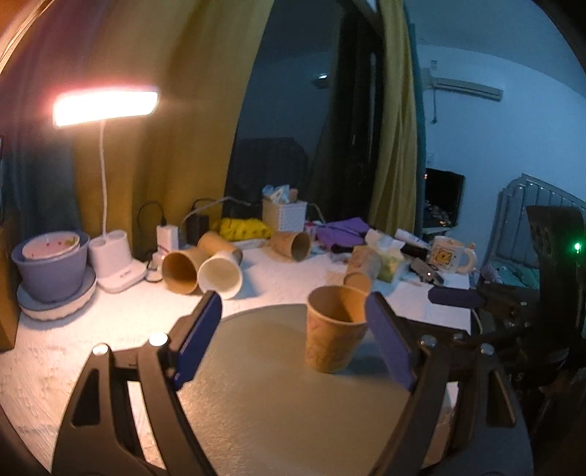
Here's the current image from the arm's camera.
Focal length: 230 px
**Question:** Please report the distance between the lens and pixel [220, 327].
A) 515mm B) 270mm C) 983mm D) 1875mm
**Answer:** B)

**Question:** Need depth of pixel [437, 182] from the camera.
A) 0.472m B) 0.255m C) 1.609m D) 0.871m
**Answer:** C)

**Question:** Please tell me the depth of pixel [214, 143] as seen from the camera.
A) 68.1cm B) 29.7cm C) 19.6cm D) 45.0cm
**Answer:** D)

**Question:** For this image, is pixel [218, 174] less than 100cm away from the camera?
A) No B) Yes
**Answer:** B)

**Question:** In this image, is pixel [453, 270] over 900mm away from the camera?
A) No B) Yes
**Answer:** A)

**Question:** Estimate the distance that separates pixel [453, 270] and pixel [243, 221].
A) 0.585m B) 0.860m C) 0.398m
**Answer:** A)

